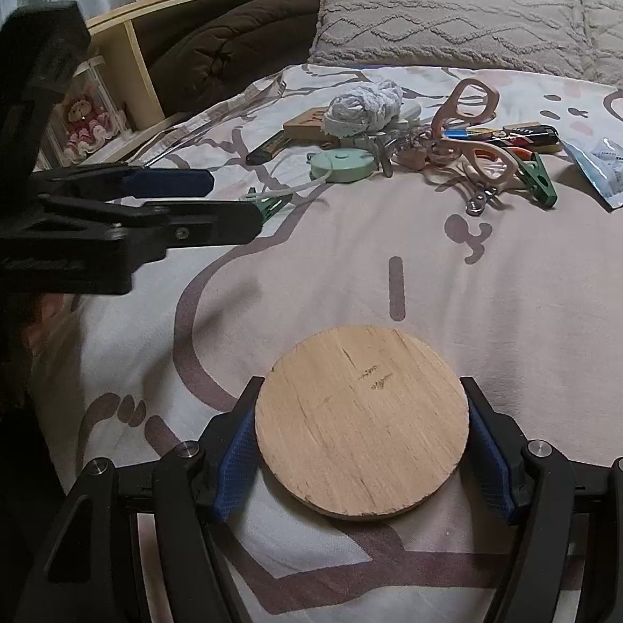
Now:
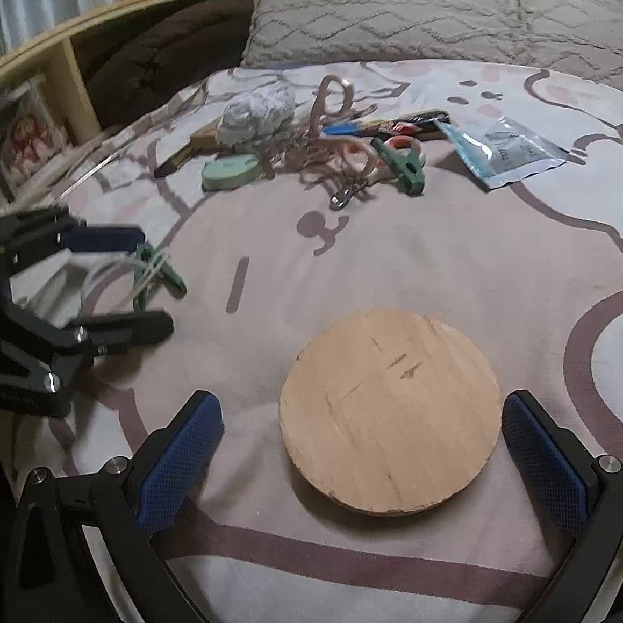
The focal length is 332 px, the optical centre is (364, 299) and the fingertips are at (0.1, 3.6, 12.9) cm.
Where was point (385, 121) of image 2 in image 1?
[492, 129]
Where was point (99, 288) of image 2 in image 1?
[203, 277]
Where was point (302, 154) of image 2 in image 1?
[425, 154]
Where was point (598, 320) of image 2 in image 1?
out of view
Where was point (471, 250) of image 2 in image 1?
[611, 267]
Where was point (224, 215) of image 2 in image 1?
[352, 211]
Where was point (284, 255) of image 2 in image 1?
[439, 260]
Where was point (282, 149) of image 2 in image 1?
[399, 148]
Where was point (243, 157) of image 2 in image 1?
[354, 151]
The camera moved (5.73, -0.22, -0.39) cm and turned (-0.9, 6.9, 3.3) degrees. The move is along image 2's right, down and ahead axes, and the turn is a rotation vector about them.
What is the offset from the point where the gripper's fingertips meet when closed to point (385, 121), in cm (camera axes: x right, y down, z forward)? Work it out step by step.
In image 1: (492, 129)
Lens distortion: too large to triangulate
Depth ≈ 28.3 cm
Right of the camera ≈ 2.0 cm
Down from the camera ≈ -16.9 cm
From the fingertips = (right, down, depth) - fingertips = (2.0, -16.9, 28.3) - (0.1, 3.6, 12.9) = (1.9, -20.5, 15.4) cm
Between the fingers? no
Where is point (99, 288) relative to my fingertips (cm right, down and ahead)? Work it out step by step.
In image 1: (203, 277)
Lens distortion: too large to triangulate
Depth ≈ 15.9 cm
Right of the camera ≈ -16.5 cm
Down from the camera ≈ -0.7 cm
From the fingertips = (right, down, depth) - fingertips = (-16.5, -0.7, 15.9) - (0.1, 3.6, 12.9) = (-16.6, -4.3, 3.0) cm
Between the fingers? no
